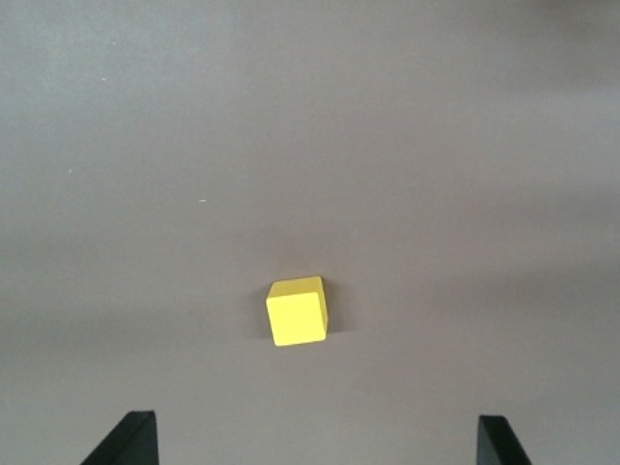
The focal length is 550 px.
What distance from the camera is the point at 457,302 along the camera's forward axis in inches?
21.57

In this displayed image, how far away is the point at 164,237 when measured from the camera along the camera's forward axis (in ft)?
1.838

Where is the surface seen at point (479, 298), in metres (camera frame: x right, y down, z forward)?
(0.174, 0.067, 0.545)

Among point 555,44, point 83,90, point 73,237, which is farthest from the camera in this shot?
point 73,237

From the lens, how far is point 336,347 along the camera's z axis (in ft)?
1.880

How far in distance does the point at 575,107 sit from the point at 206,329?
42.7cm

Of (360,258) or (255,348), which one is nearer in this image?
(360,258)

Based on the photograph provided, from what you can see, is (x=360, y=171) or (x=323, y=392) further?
(x=323, y=392)

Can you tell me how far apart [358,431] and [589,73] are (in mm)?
435

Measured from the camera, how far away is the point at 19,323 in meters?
0.599

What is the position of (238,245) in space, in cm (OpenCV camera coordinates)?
(-7.0, 1.3, 55.5)

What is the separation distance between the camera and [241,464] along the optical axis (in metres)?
0.618

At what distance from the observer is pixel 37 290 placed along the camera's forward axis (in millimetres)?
587

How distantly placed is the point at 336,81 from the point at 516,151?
184mm

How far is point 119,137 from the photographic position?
21.21 inches

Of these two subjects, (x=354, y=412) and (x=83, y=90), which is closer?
(x=83, y=90)

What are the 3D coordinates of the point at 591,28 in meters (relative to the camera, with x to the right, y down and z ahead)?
(0.255, -0.185, 0.471)

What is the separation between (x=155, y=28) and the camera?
0.510 meters

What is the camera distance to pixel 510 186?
514 millimetres

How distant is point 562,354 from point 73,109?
0.547m

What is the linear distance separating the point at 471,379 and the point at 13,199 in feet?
1.646

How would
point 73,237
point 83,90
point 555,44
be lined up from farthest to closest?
point 73,237
point 83,90
point 555,44

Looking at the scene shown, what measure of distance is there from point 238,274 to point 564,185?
33.4 cm
